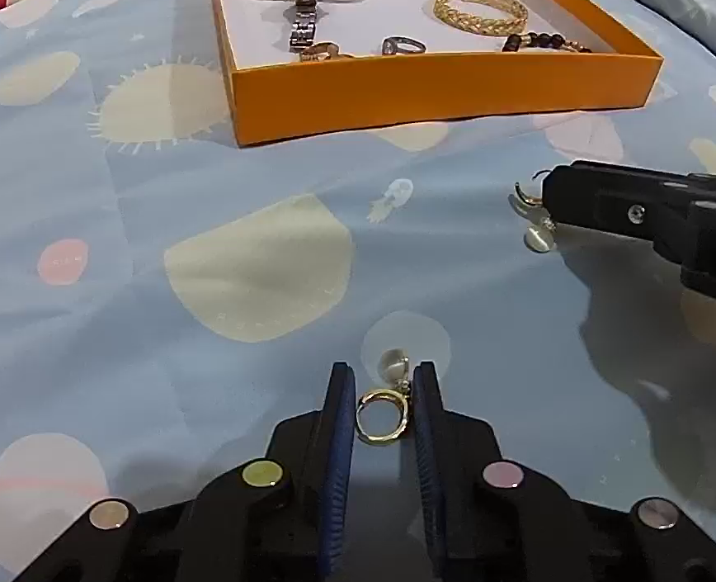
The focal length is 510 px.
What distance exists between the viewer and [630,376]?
5.31 inches

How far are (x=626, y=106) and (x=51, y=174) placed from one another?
265mm

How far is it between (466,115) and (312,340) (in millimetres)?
120

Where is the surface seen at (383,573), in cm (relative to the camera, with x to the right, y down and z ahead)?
(0.5, 6.5, 10.4)

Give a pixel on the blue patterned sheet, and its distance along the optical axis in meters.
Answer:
(53, 246), 0.147 meters

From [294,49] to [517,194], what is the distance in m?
0.13

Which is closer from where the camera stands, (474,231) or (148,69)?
(474,231)

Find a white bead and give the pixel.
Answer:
(383, 411)

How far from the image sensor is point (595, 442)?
0.12 m

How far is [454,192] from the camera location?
0.564 feet

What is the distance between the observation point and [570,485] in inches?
4.57

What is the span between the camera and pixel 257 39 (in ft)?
0.75

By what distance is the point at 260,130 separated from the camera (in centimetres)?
17.6

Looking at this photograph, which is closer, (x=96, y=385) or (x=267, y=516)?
(x=267, y=516)

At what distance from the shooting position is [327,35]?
238 millimetres

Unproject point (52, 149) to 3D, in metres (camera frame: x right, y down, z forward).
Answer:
(-0.125, -0.054, 0.173)

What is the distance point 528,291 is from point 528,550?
100 mm

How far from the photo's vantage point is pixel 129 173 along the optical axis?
169 millimetres

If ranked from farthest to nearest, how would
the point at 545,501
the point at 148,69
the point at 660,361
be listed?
1. the point at 148,69
2. the point at 660,361
3. the point at 545,501
